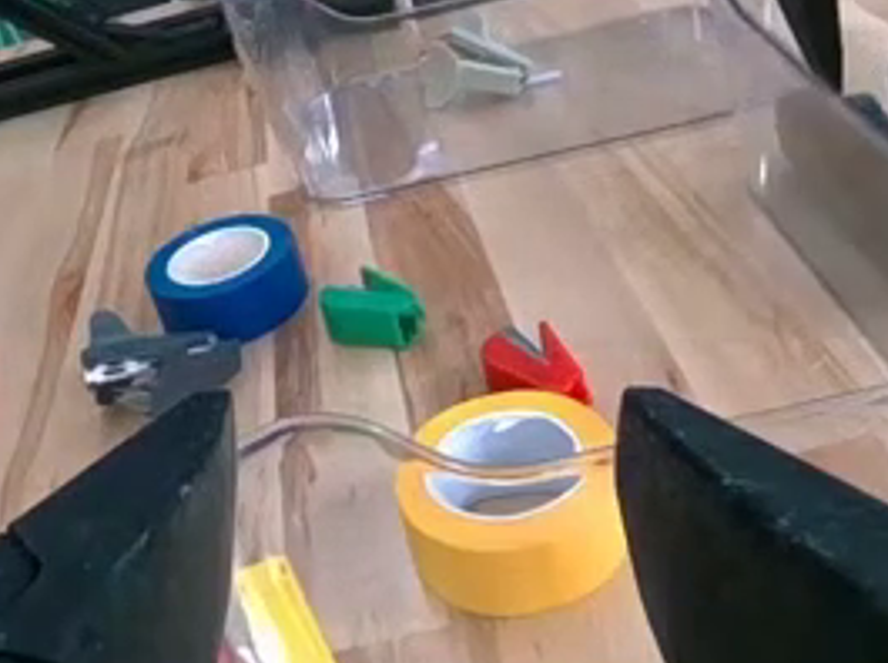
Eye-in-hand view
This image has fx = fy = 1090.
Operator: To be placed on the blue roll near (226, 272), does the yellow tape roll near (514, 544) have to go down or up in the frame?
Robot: Up.
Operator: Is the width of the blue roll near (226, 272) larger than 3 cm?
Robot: Yes.
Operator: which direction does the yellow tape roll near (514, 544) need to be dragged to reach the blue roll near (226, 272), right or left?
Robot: Left.
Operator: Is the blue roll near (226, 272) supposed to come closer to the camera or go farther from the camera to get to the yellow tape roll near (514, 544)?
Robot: Closer.
